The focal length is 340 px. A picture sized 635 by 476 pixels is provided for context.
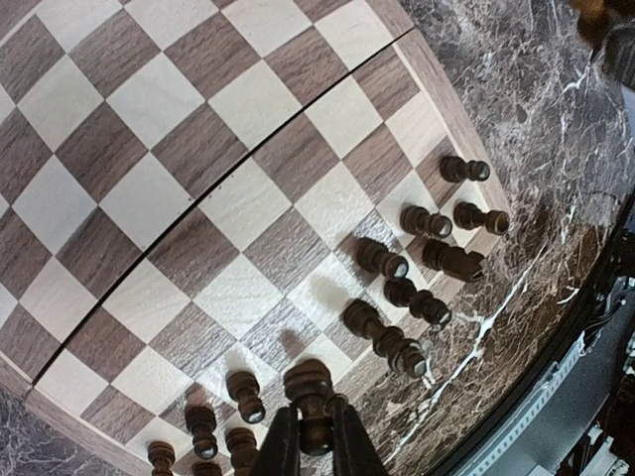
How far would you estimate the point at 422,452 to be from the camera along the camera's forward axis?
0.27m

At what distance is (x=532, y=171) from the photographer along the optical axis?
243 mm

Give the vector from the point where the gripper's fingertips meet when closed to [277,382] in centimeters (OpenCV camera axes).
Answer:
(-1.9, 2.0, 7.3)

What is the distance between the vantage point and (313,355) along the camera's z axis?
0.17 m

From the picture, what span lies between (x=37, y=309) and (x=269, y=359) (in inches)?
4.50

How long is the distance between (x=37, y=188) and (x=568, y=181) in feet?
1.33

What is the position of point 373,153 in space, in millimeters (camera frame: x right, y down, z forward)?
(31, -41, 158)

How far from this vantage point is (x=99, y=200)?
0.393 feet

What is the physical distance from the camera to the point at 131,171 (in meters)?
0.12

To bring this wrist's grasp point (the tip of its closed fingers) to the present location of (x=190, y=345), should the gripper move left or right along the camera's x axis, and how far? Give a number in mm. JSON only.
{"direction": "left", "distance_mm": 57}

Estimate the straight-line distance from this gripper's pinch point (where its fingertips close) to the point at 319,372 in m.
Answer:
0.01

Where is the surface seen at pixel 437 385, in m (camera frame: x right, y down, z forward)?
(0.105, 0.119, 0.248)

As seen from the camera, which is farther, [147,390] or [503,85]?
[503,85]

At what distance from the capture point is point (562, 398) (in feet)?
1.21

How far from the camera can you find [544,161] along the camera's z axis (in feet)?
0.81

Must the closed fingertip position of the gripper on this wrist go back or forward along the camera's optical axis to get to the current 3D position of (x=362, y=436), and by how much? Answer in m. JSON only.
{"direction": "back", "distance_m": 0.021}

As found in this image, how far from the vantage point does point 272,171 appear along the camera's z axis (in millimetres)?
143

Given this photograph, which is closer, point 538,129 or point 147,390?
point 147,390

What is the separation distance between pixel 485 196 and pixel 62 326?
241 mm

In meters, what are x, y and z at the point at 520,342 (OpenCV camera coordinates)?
(0.211, 0.103, 0.284)

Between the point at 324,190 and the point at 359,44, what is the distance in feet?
0.24

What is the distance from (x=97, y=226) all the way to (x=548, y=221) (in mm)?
341

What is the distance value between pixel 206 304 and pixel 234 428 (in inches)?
2.99

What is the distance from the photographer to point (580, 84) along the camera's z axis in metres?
0.26

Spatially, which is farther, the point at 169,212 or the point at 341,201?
the point at 341,201

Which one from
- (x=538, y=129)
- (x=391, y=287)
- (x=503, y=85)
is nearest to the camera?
(x=391, y=287)

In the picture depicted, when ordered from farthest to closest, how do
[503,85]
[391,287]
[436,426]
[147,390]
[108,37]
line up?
[436,426] > [503,85] > [391,287] > [147,390] > [108,37]
